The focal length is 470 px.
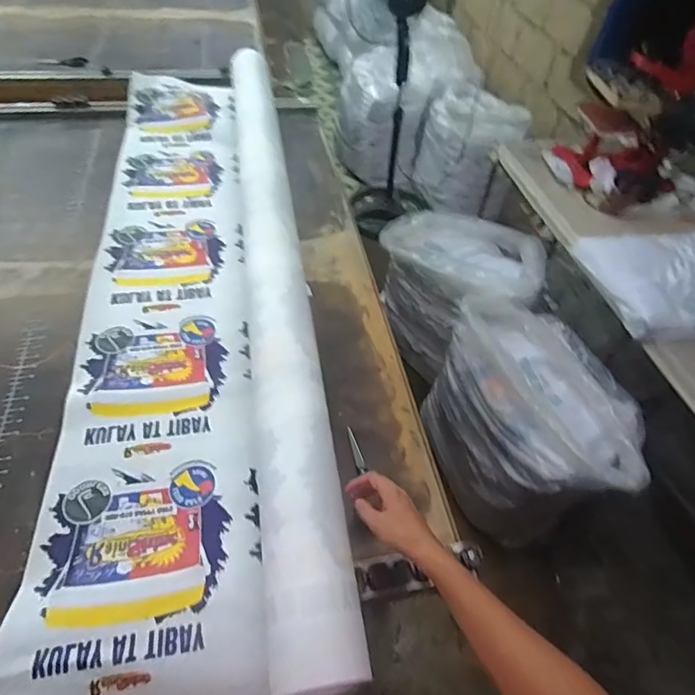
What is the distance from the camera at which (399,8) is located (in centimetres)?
213.8

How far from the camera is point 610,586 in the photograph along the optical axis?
58.01 inches

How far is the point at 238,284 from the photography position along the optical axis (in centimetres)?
113.0

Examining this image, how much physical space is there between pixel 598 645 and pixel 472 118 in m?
2.216

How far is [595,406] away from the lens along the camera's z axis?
1322mm

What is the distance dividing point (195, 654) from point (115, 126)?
5.033 feet

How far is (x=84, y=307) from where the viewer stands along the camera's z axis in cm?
105.7

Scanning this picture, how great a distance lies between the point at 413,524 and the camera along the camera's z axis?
2.041 ft

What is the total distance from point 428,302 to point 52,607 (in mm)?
1430

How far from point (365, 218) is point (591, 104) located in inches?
49.36

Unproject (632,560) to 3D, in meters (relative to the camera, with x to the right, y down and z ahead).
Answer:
(0.905, 0.676, 1.504)

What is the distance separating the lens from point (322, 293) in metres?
1.191

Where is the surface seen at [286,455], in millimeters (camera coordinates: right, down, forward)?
(-91, 162, 714)

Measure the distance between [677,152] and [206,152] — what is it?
162.4 cm

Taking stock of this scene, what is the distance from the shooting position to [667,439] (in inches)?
73.73

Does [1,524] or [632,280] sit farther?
[632,280]

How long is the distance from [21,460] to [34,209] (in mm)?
750

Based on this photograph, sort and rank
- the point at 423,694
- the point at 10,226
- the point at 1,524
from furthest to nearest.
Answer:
the point at 423,694, the point at 10,226, the point at 1,524

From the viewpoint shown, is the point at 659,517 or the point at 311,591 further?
the point at 659,517

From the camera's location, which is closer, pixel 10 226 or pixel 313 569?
pixel 313 569

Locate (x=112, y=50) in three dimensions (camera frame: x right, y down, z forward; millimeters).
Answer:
(-1058, -1336, 2132)

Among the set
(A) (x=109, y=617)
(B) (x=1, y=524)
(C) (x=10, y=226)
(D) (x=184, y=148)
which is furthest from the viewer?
(D) (x=184, y=148)

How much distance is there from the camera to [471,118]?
233.1cm
